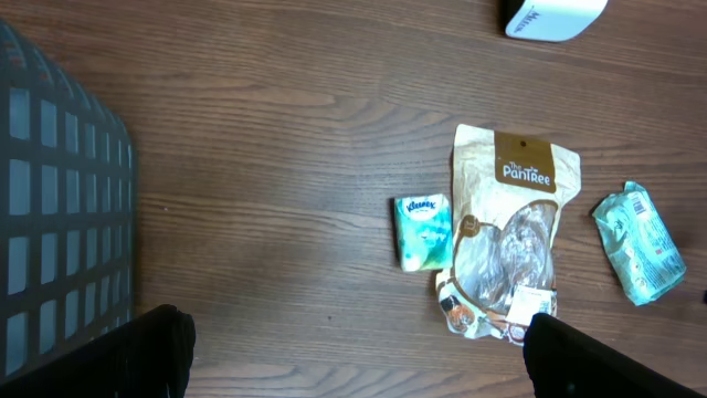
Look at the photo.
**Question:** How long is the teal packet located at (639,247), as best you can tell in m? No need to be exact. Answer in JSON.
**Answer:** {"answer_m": 0.12}

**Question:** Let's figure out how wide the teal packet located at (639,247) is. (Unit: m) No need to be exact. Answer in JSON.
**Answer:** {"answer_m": 0.07}

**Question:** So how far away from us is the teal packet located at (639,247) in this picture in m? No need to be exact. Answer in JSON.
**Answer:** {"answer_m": 0.40}

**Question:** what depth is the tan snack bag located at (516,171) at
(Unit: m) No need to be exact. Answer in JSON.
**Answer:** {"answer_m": 0.38}

